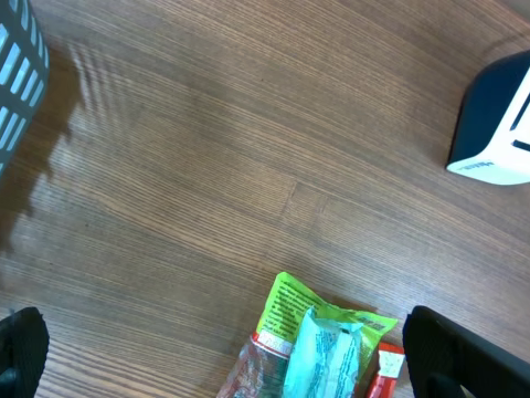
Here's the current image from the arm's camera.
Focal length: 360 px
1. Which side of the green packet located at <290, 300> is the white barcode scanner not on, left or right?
left
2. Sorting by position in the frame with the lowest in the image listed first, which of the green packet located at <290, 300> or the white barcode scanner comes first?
the green packet
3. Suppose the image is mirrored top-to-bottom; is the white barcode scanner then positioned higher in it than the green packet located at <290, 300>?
no
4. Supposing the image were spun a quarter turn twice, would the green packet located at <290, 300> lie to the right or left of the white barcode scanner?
right
